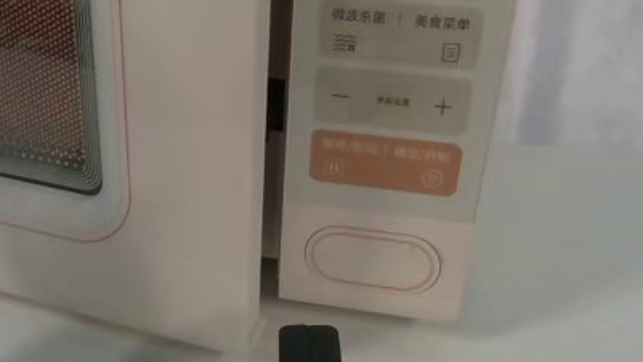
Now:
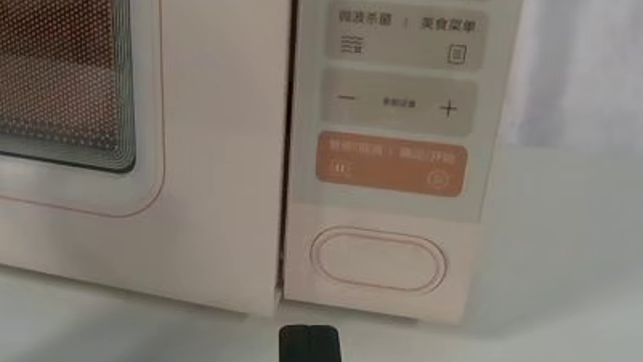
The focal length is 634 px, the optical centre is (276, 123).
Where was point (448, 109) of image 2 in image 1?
[442, 108]
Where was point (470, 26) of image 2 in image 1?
[464, 24]
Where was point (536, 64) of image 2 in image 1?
[533, 63]
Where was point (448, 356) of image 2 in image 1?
[443, 356]
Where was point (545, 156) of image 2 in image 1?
[543, 154]
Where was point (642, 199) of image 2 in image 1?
[639, 198]
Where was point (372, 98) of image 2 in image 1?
[367, 97]
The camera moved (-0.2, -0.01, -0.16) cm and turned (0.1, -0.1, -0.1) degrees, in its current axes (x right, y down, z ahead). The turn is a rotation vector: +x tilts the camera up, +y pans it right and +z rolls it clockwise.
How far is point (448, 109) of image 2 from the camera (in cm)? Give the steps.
In image 1: (442, 108)
Lens distortion: small
Without the rotation = (442, 108) rotated by (-0.1, 0.1, 0.1) degrees = (443, 109)
Parallax in x = 443 − 448 = -5 px, too small to triangulate
Depth ≈ 23.6 cm
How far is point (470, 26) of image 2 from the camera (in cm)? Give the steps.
In image 1: (464, 24)
Lens distortion: small
Without the rotation = (464, 24) rotated by (-0.1, 0.1, 0.1) degrees = (465, 25)
Parallax in x = 465 − 470 = -5 px, too small to triangulate
Depth ≈ 22.4 cm
